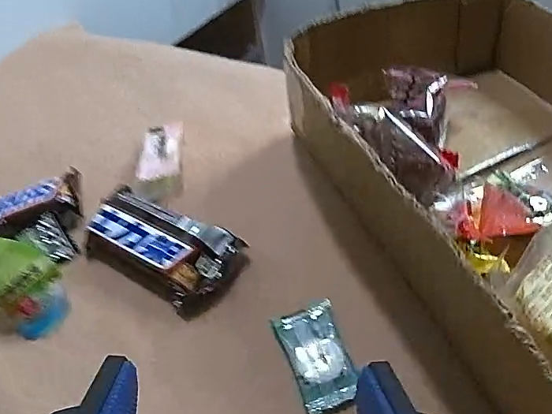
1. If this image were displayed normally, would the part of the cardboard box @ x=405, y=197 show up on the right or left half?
Right.
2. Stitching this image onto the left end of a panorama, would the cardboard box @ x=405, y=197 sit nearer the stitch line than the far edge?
Yes.
